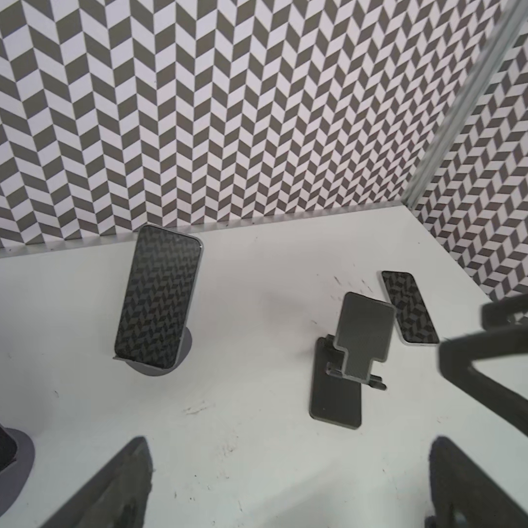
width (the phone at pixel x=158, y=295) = 7.5 centimeters
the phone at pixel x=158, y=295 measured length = 15.2 centimeters
